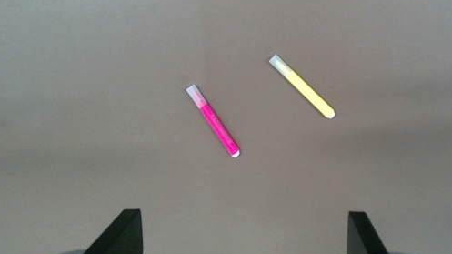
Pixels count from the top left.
The yellow pen within 10 inches of the fingers' ends? Write 1 for yes and 0 for no.
0
